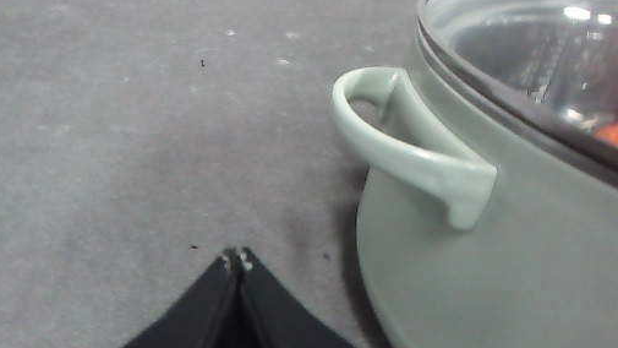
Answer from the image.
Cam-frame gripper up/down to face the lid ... Up.
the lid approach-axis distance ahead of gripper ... 179 millimetres.
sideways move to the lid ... Right: 152 millimetres.
